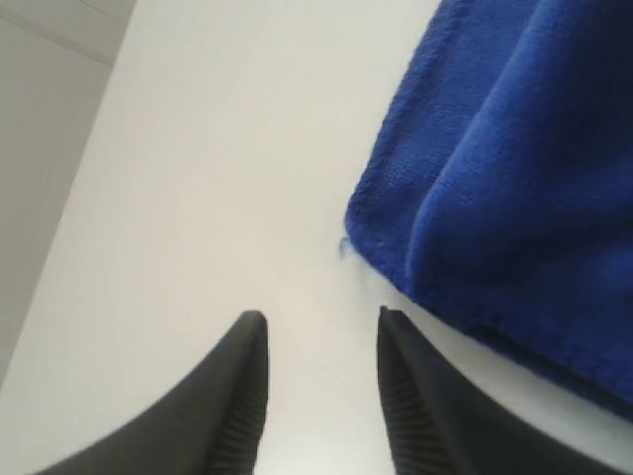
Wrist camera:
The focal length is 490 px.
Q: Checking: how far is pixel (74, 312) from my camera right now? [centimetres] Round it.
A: 35
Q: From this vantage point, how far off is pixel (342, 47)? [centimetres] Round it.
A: 22
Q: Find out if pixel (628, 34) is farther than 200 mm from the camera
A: no
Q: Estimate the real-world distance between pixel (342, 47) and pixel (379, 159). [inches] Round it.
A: 3
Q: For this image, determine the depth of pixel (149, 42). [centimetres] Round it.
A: 37
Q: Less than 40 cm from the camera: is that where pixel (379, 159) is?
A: yes
